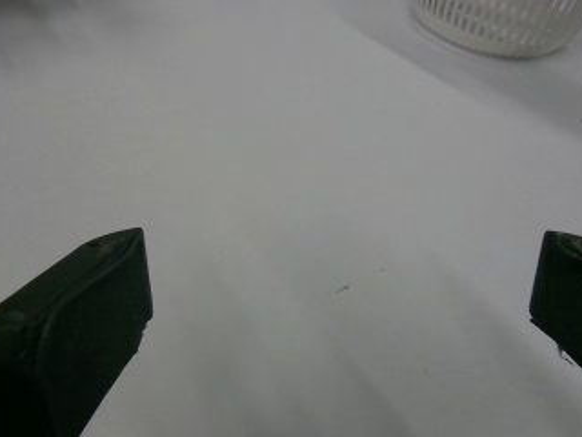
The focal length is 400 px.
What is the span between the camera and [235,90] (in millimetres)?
253

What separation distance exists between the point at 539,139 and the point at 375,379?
174mm

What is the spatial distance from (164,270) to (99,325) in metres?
0.101

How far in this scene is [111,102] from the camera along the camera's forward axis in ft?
0.801

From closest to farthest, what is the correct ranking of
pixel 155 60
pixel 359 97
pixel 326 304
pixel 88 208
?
1. pixel 326 304
2. pixel 88 208
3. pixel 359 97
4. pixel 155 60

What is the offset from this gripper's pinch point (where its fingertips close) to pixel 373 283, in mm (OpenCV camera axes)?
(21, 20, 49)

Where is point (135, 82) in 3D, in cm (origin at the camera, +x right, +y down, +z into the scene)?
(-10.0, -8.7, 25.8)

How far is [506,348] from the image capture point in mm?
142

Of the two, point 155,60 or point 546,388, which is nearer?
point 546,388

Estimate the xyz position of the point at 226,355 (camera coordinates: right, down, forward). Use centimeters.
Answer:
(-2.3, 4.9, 14.3)

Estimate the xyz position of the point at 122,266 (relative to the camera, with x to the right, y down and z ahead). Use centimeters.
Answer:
(-3.1, 0.9, 7.5)

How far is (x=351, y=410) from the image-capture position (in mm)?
130

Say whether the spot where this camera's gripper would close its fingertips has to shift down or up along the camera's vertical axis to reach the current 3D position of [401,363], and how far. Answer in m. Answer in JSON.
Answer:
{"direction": "down", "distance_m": 0.045}

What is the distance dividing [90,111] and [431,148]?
0.200 metres

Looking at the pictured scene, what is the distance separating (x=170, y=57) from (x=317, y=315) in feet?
0.716

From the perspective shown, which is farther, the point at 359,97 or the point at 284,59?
the point at 284,59

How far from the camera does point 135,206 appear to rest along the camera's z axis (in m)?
0.190

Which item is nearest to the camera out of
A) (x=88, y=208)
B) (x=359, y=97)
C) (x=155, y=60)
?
(x=88, y=208)

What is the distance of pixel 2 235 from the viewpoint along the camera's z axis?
179mm

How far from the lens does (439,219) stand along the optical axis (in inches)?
7.18

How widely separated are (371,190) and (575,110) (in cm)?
15.5

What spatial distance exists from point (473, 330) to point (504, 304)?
0.062 feet

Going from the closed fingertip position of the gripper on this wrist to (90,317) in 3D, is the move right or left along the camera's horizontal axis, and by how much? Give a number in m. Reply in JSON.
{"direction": "left", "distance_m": 0.046}

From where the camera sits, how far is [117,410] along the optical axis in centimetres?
13.1

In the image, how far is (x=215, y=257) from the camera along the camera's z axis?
17.0cm

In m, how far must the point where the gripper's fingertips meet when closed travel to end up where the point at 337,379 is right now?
0.055

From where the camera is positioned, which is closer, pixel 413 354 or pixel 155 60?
pixel 413 354
